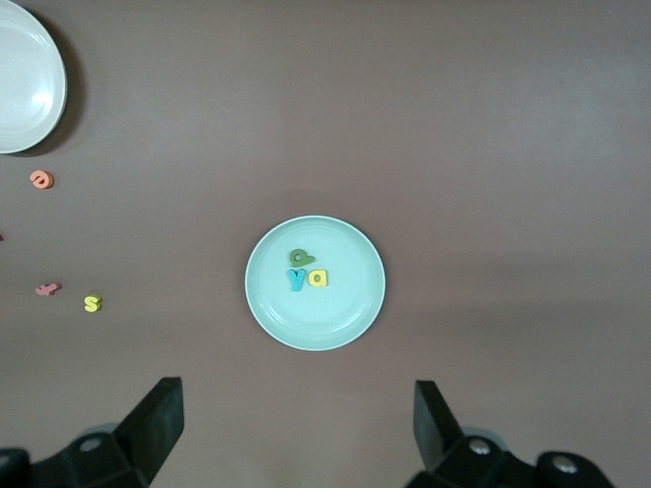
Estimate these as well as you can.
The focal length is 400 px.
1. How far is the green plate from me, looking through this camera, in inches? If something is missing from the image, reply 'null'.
22.9 inches
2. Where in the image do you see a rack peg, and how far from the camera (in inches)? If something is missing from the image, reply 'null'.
null
